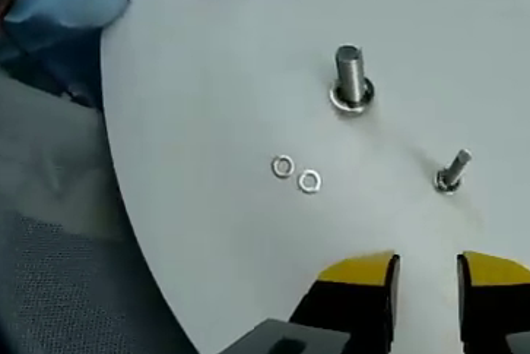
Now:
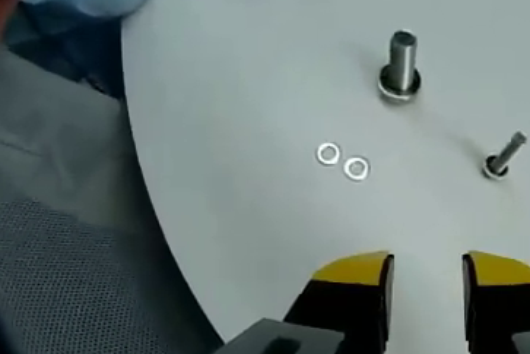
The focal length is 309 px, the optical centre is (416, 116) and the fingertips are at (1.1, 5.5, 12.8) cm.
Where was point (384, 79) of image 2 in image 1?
[337, 92]
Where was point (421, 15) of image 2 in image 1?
[383, 22]
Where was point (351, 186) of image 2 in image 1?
[305, 199]
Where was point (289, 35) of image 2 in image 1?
[252, 46]
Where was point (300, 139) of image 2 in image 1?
[257, 152]
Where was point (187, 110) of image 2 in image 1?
[159, 123]
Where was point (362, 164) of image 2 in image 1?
[314, 176]
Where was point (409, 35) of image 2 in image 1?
[354, 49]
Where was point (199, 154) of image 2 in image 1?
[169, 166]
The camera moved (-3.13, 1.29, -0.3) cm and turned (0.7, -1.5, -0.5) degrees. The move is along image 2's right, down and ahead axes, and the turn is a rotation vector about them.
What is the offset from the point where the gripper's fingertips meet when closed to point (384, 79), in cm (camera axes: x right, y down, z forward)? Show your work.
Match in image 1: (337, 92)
Lens distortion: small
Corrected for the turn = (337, 92) rotated by (-0.7, 1.5, 0.5) degrees = (346, 95)
Disparity in x = 346 - 384 = -38 px
Pixels from centre = 346 - 416 = -70 px
Depth = (focal length × move right - pixels from centre × move ahead) / disparity = (309 × (-3.13) - (-70) × (-0.3)) / (-38) = (-967.17 - 21) / (-38) = -988.17 / (-38) = 26.0 cm
Right of the camera = (x - centre x) × depth / focal length = (384 - 416) × 26.0 / 309 = -2.7 cm
Down from the camera = (y - centre y) × depth / focal length = (79 - 116) × 26.0 / 309 = -3.1 cm
Offset = (right, down, depth) - fingertips = (-2.7, -3.1, 26.0) - (1.1, 5.5, 12.8) = (-3.8, -8.6, 13.2) cm
Between the fingers? no
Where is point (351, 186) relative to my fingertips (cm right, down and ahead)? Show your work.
Match in image 1: (305, 199)
Lens distortion: too large to triangulate
Depth ≈ 22.4 cm
Right of the camera ≈ -4.9 cm
Down from the camera ≈ 5.3 cm
Offset = (right, down, depth) - fingertips = (-4.9, 5.3, 22.4) - (1.1, 5.5, 12.8) = (-6.0, -0.2, 9.6) cm
Between the fingers? no
